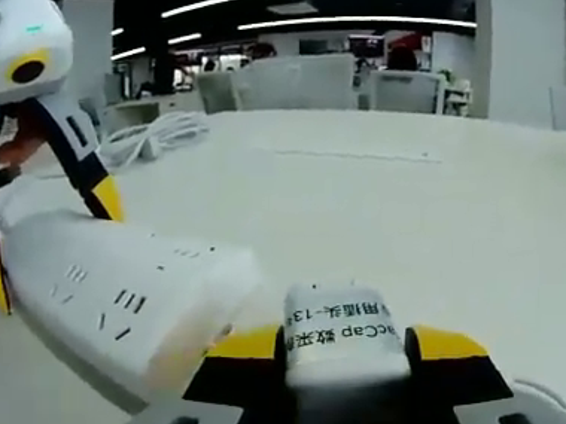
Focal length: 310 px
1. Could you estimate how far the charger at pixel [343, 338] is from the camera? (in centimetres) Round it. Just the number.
9
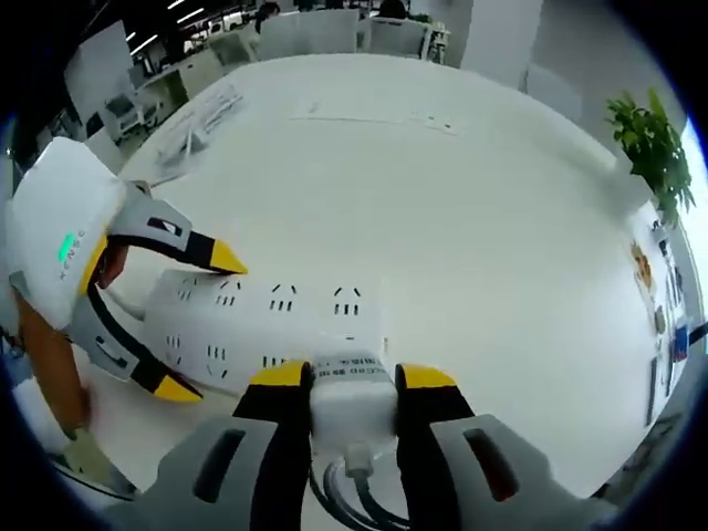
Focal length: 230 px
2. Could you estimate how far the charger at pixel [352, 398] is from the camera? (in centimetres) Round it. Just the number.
8
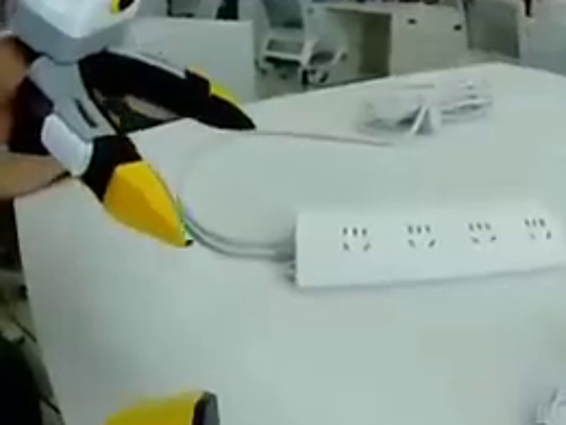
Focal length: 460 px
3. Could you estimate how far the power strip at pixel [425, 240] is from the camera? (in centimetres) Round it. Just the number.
31
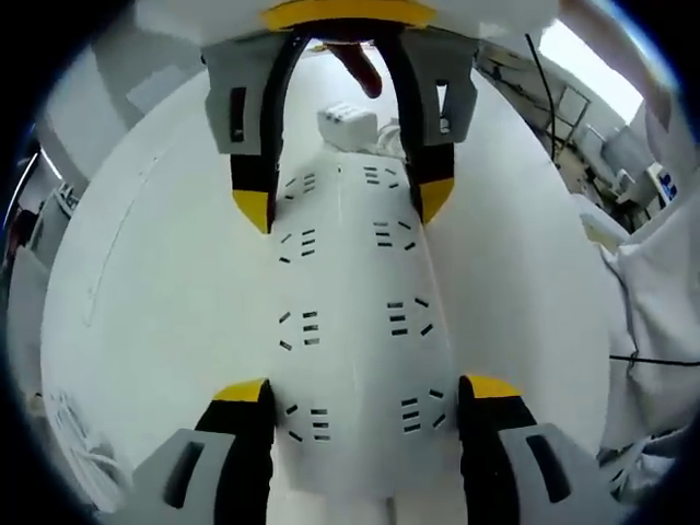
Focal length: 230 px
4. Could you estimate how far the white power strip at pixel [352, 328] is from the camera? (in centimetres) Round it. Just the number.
10
